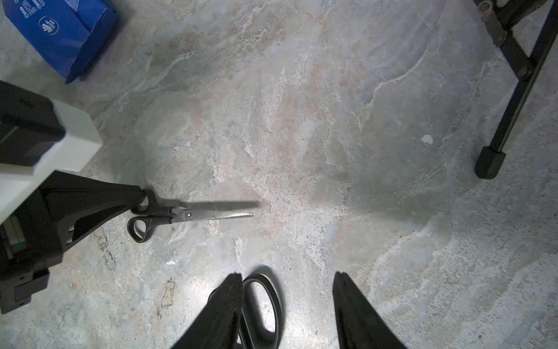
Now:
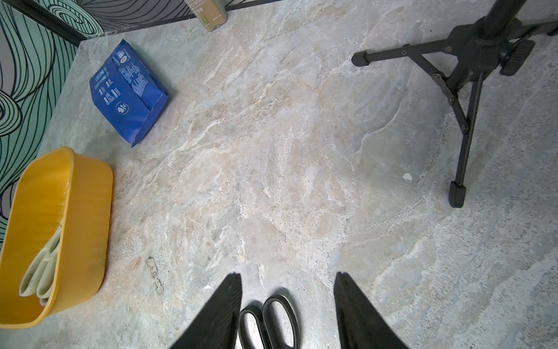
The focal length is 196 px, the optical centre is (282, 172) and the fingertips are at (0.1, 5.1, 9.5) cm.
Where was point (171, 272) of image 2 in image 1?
[125, 243]
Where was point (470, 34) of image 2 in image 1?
out of view
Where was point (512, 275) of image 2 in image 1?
[537, 259]
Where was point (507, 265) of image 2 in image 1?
[533, 248]
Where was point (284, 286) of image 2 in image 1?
[266, 264]
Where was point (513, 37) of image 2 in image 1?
out of view
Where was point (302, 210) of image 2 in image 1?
[292, 175]
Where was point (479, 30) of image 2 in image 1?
out of view
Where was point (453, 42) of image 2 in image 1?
out of view
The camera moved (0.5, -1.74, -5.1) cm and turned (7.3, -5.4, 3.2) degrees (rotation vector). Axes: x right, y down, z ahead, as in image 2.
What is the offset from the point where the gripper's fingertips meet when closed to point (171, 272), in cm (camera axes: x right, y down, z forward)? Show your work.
In image 1: (125, 243)
Lens distortion: small
Without the rotation = (125, 243) rotated by (-7.3, 5.4, -3.2) degrees = (150, 275)
Disparity in x = 150 - 171 = -21 px
Pixels from centre = 150 - 282 = -132 px
Depth = (focal length * move right - pixels from centre * move ahead) / disparity = (196 * 0.5 - (-132) * (-5.1)) / (-21) = (98 - 673.2) / (-21) = -575.2 / (-21) = 27.4 cm
Right of the camera ≈ -15.6 cm
Down from the camera ≈ 13.0 cm
Offset = (right, down, depth) - fingertips = (-15.6, 13.0, 27.4) - (0.1, 5.1, 9.5) = (-15.7, 7.9, 17.9) cm
Would closing now pinch that exact spot? no
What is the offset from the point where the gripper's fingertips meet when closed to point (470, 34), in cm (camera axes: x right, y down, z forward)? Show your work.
In image 1: out of view, so can't triangulate
Depth by eye ≈ 14.1 cm
Right of the camera ≈ 13.5 cm
Down from the camera ≈ -9.3 cm
Offset = (right, down, depth) - fingertips = (13.5, -9.3, 14.1) - (0.1, 5.1, 9.5) = (13.4, -14.4, 4.6) cm
Would closing now pinch that exact spot? no
